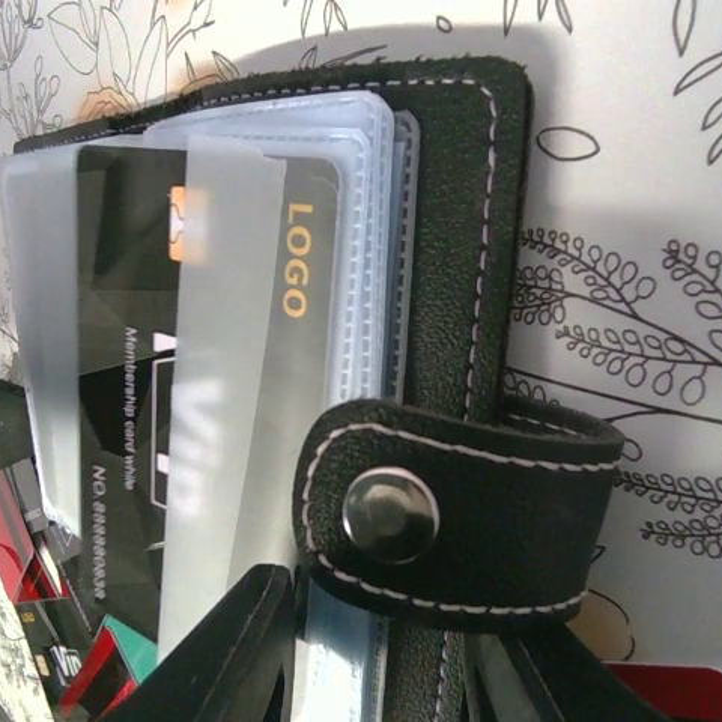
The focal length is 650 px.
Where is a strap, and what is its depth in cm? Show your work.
Position in the image: (448, 510)
Opposite edges: (298, 470), (596, 539)
Size in pixels = √((596 - 298)² + (539 - 470)²) = 306 px
Actual size ≈ 3.3 cm
Depth = focal length × actual size / size in pixels = 650 × 3.3 / 306 = 7.0 cm
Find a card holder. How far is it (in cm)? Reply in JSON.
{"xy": [510, 459], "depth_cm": 6.7}
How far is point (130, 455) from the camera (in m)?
0.122
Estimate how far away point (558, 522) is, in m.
0.068
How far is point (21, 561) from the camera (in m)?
0.251
